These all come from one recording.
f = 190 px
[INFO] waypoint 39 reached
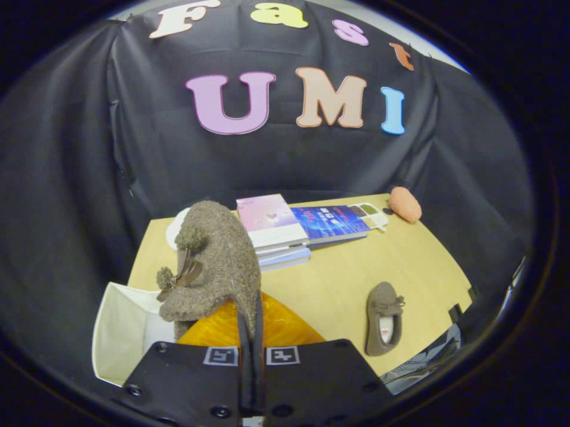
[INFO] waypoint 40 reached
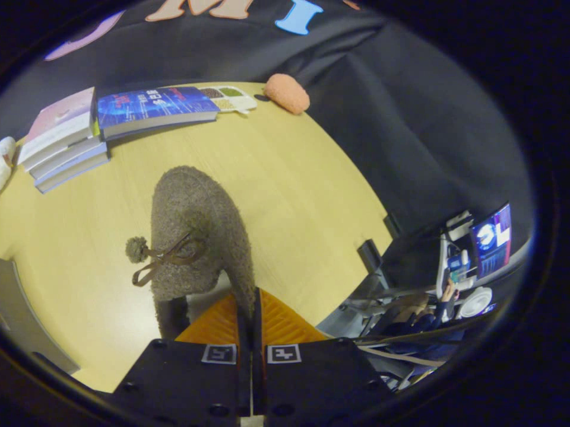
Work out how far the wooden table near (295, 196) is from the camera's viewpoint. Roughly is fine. roughly 0.39 m
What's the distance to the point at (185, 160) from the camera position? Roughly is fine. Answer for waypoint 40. roughly 0.32 m
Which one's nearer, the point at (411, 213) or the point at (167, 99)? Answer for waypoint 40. the point at (167, 99)
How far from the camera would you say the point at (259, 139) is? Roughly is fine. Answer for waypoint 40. roughly 0.44 m
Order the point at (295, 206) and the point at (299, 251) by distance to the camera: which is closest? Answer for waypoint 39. the point at (299, 251)
